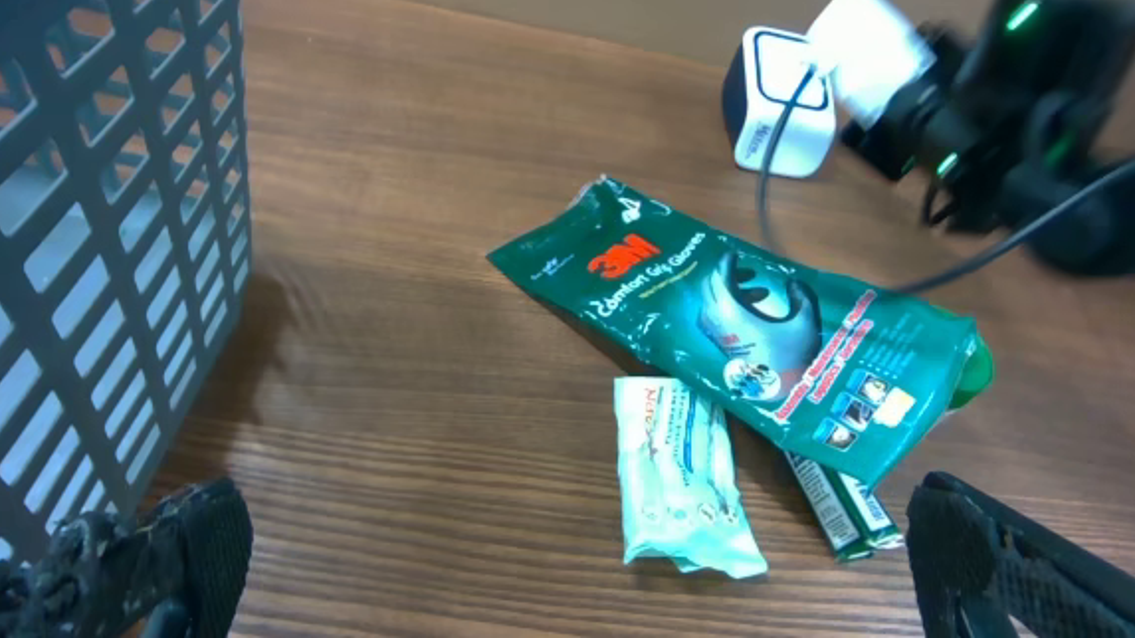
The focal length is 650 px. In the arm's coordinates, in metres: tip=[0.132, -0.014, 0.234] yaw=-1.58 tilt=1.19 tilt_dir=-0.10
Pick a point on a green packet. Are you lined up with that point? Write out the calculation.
Green packet: pixel (821, 353)
Where the gripper would land if lowered straight down: below the picture
Offset right in the picture ~ 0.182 m
Offset up in the picture ~ 0.180 m
Picture right, in the arm's axes = (cos(yaw), sin(yaw)) = (cos(-1.58), sin(-1.58)) = (-0.009, -1.000)
Picture up, in the arm's axes = (-sin(yaw), cos(yaw)) = (1.000, -0.009)
Move = offset right * picture right + offset up * picture up = 0.182 * (-0.009, -1.000) + 0.180 * (1.000, -0.009) = (0.178, -0.184) m
Goal = tip + move = (0.132, -0.014) + (0.178, -0.184) = (0.310, -0.198) m
Distance to move = sqrt(0.178**2 + (-0.184)**2) = 0.256 m
Lined up (within 0.02 m)? 0.256 >= 0.02, so no
